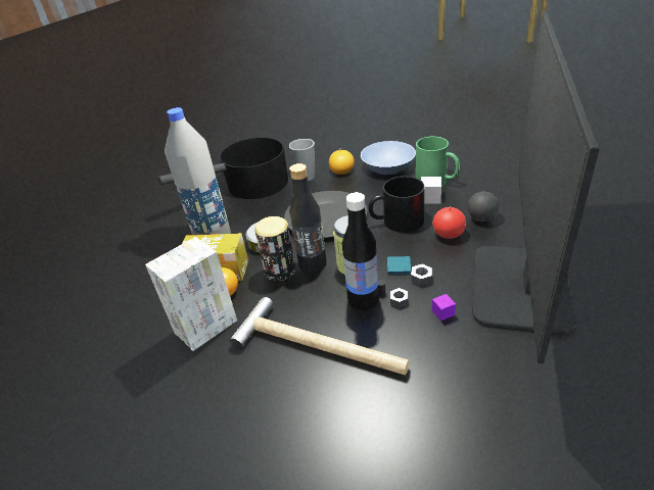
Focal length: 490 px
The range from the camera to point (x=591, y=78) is 168.8 centimetres.
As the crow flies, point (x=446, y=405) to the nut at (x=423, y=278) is 27.0 centimetres.
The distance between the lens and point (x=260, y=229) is 95.3 centimetres.
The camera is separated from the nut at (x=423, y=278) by 94.6 centimetres.
